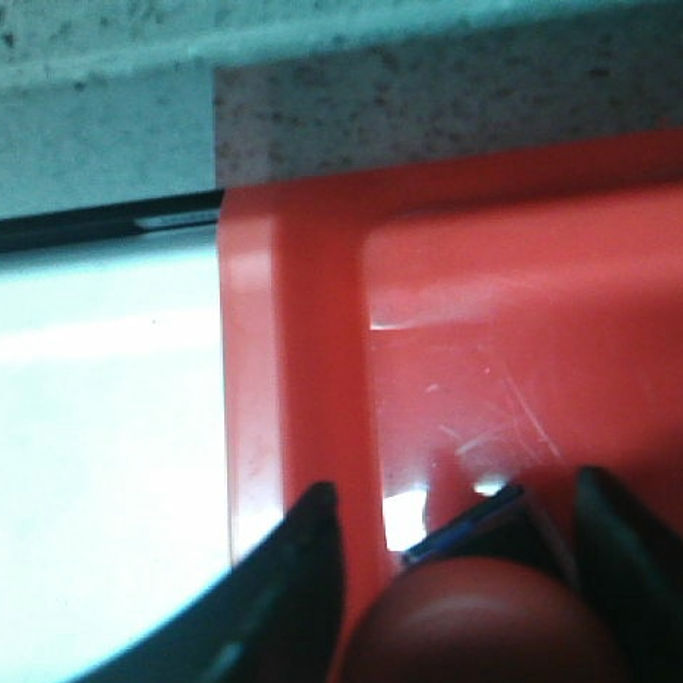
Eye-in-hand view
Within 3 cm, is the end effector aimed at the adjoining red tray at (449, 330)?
yes
